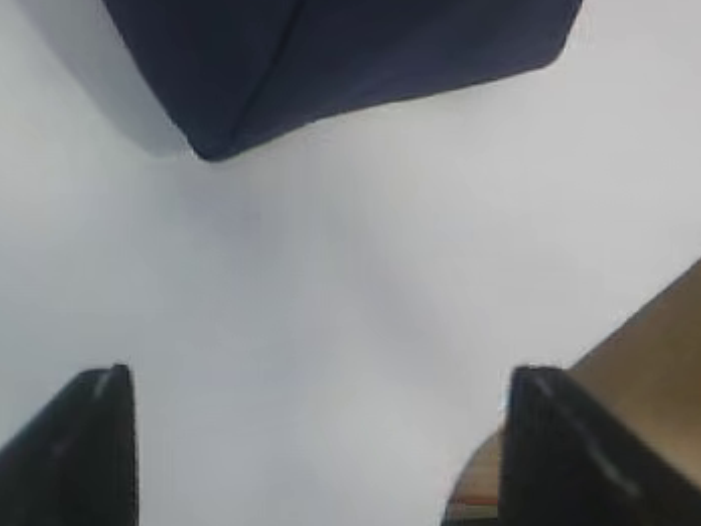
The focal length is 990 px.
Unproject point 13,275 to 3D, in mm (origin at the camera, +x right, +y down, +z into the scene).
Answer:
(-103, 4, 301)

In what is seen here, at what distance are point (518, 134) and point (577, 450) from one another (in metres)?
0.28

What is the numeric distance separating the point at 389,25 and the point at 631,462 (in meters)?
0.19

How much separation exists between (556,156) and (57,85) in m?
0.18

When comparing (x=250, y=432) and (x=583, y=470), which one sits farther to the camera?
(x=250, y=432)

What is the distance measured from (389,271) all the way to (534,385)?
0.750 ft

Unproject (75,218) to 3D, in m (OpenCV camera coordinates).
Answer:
(-0.087, -0.014, 0.311)

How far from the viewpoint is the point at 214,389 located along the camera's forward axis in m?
0.31

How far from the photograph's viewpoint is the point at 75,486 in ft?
0.30

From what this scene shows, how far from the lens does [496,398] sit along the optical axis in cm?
34.2

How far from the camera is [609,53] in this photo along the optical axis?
39.2cm

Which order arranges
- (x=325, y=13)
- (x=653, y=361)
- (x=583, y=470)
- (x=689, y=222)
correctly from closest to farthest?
(x=583, y=470) → (x=325, y=13) → (x=689, y=222) → (x=653, y=361)

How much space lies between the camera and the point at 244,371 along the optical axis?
31.6 cm

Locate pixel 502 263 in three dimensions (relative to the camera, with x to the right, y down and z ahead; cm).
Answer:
(5.4, 0.0, 35.5)

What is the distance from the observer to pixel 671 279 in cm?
37.7

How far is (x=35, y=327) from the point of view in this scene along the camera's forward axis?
299 millimetres

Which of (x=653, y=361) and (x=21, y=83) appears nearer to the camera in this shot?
(x=21, y=83)

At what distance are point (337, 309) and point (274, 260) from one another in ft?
0.09

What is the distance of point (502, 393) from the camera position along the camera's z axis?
1.125 feet

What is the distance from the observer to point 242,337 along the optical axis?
12.53 inches

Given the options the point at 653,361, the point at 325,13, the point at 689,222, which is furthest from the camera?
the point at 653,361

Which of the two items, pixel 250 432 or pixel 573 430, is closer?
pixel 573 430
